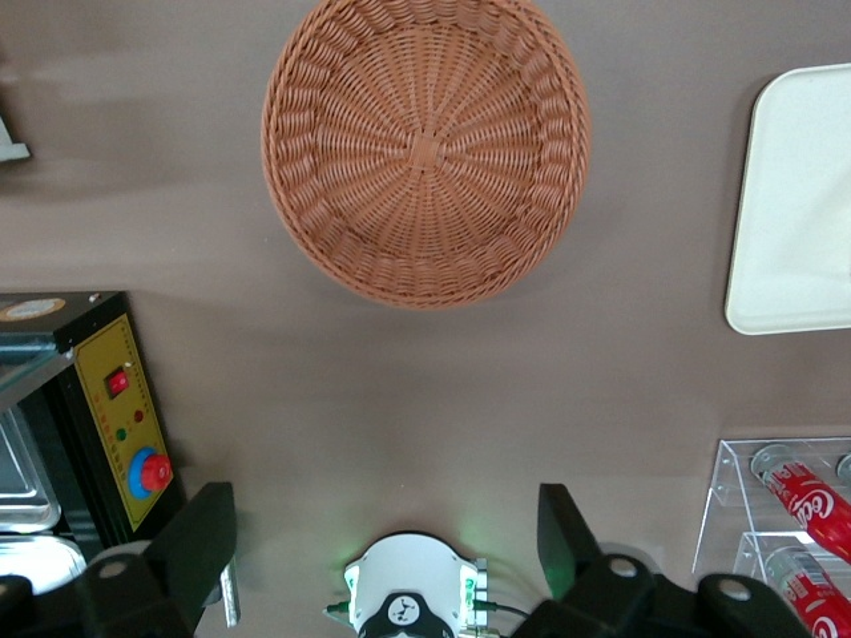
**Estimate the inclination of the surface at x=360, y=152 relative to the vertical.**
88°

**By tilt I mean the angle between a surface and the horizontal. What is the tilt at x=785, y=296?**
1°

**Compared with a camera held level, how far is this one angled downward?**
67°

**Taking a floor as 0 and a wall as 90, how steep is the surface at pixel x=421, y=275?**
49°

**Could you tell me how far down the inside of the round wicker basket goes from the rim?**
1.8 inches

